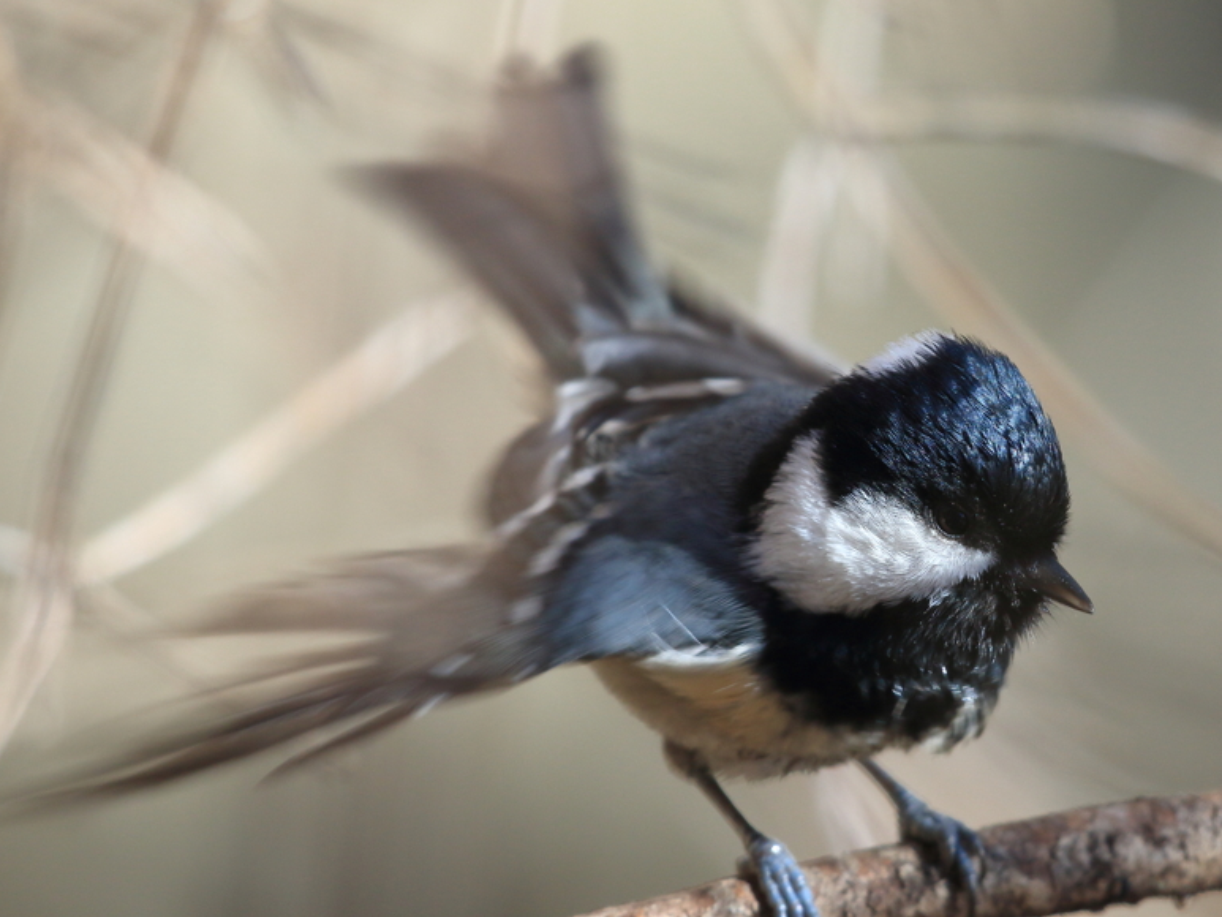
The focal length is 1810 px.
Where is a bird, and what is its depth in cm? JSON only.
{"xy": [677, 524], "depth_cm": 15.2}
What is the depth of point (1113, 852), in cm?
14.1
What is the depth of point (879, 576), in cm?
14.2
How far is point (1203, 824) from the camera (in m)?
0.14
